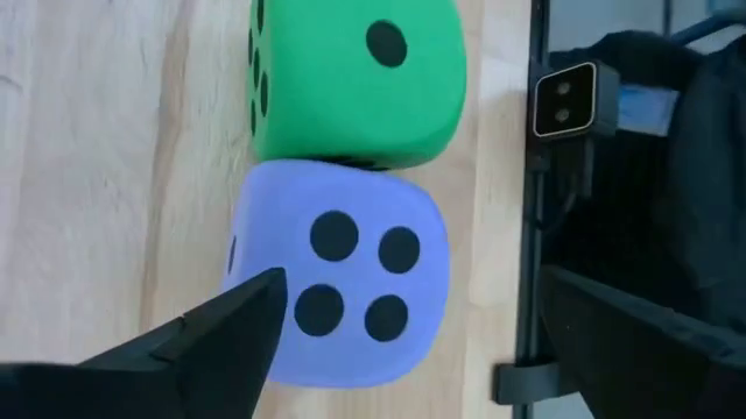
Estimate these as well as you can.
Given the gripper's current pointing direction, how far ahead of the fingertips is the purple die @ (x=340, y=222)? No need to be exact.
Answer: 16 mm
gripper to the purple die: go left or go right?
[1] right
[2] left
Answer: 2
